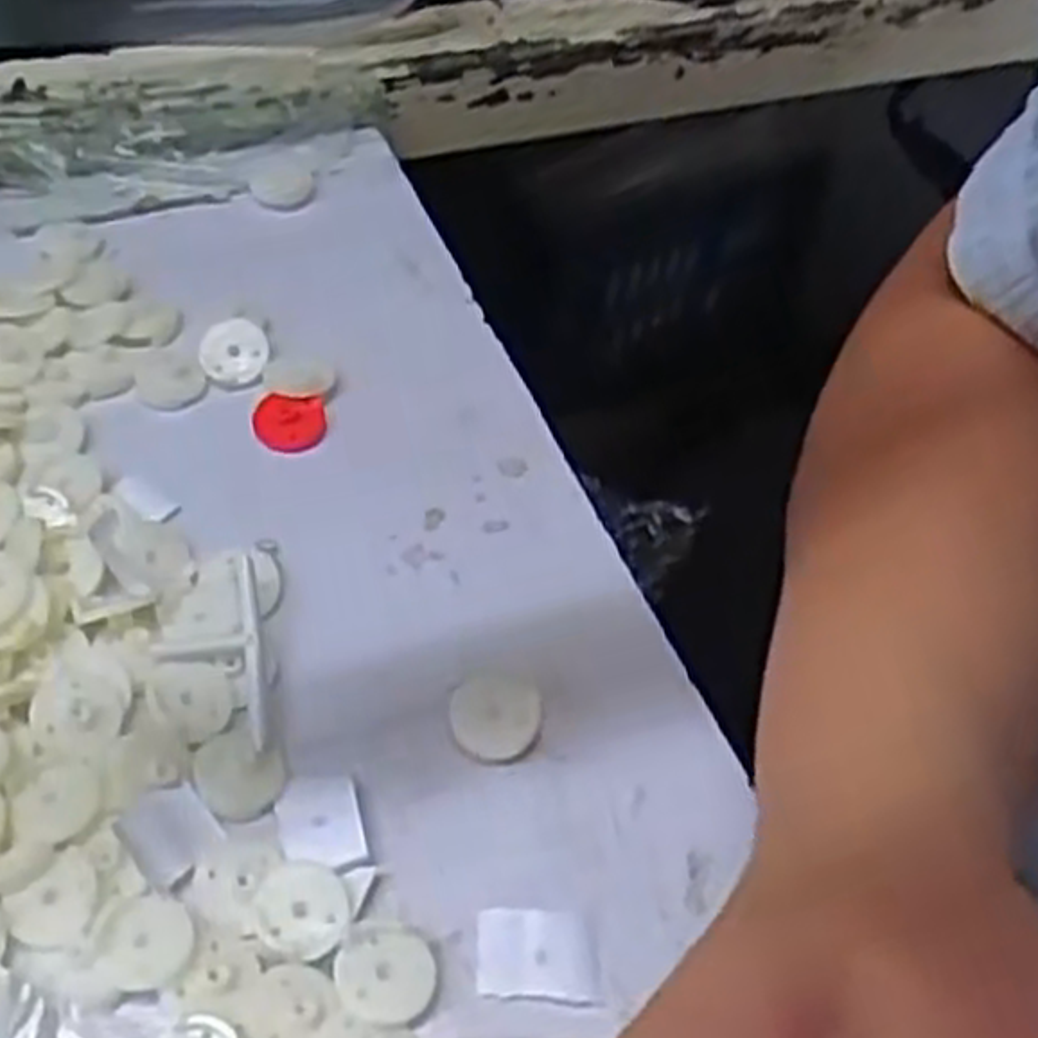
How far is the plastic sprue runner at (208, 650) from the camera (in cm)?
36.0
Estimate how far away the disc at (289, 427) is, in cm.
42.8
